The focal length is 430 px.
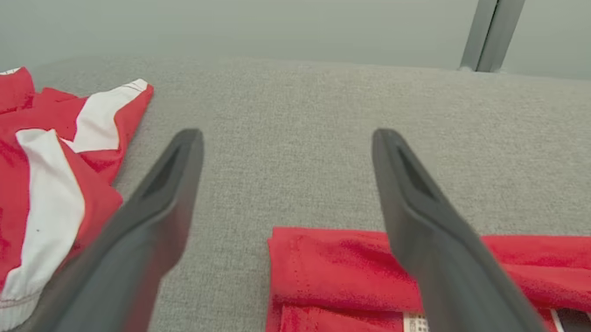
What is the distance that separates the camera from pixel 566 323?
0.739 feet

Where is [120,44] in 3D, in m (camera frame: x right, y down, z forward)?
(-0.326, -0.225, 0.755)

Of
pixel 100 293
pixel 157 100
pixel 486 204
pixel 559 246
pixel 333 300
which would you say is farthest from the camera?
pixel 157 100

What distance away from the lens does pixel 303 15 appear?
71.5 cm

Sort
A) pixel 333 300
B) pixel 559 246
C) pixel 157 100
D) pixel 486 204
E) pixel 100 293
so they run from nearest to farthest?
pixel 100 293 → pixel 333 300 → pixel 559 246 → pixel 486 204 → pixel 157 100

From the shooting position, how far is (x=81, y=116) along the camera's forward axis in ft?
1.076

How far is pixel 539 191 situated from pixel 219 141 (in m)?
0.228

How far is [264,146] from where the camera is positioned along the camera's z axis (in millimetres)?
323

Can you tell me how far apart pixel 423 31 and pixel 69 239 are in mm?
673

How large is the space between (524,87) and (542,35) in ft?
1.201

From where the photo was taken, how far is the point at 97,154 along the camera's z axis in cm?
28.4

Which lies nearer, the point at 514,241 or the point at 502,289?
the point at 502,289

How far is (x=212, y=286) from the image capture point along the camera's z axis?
0.765ft

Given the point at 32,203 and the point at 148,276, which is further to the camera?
the point at 32,203

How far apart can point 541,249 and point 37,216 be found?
0.895ft

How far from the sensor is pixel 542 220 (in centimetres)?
27.9

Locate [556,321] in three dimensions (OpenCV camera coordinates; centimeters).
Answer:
(12.9, 7.7, 22.5)

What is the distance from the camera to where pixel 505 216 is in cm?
28.1

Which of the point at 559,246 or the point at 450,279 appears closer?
the point at 450,279

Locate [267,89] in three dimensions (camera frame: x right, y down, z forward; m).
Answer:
(-0.026, -0.073, 0.399)

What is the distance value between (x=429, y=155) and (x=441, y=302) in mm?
260

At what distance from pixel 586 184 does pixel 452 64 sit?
1.651 feet

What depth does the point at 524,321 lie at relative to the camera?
2.63 inches
